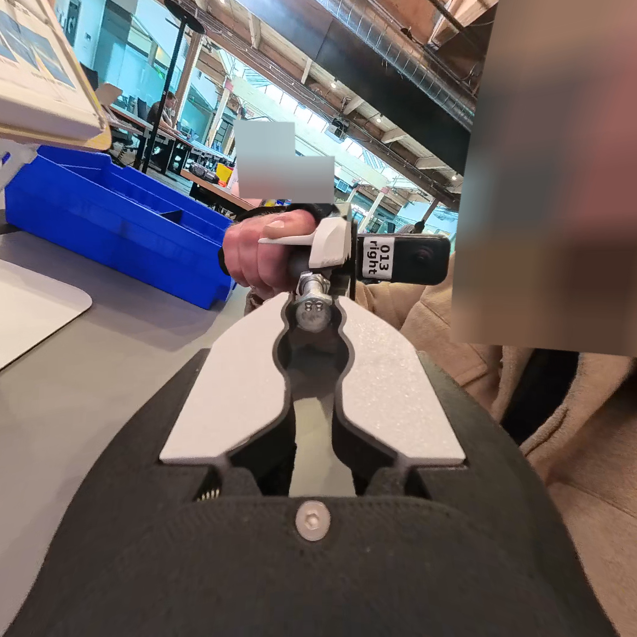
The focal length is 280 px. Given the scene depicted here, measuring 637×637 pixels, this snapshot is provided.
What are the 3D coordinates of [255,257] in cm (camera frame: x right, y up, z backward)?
(-4.9, 4.8, -22.3)

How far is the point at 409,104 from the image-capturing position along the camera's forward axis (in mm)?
3783

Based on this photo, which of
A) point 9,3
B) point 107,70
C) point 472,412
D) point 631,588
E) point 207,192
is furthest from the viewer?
point 107,70

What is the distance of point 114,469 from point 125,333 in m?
0.292

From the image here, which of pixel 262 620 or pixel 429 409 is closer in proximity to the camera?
pixel 262 620

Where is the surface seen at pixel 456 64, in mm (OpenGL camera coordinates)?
(1618, 2989, -3409)

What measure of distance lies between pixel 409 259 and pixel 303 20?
15.165 feet

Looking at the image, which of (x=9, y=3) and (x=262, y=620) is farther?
(x=9, y=3)

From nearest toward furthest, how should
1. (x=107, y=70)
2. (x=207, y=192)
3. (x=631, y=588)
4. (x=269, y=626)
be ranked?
(x=269, y=626) → (x=631, y=588) → (x=207, y=192) → (x=107, y=70)

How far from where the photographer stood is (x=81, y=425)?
20.2cm

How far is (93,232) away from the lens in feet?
1.201

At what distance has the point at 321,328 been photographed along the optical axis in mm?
125

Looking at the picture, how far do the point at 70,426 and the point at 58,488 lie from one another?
0.045m

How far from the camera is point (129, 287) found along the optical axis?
1.234ft

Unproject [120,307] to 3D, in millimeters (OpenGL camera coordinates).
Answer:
(-234, 14, -334)

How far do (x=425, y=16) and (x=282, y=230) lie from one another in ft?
15.121

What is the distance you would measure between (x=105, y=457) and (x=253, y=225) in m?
0.194

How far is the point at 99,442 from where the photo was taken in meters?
0.199

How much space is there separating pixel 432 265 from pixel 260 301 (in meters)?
0.180

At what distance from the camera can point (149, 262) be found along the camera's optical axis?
387 mm

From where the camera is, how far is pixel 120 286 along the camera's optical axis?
1.210 feet

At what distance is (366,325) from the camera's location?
4.12 inches

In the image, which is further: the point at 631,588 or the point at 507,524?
the point at 631,588
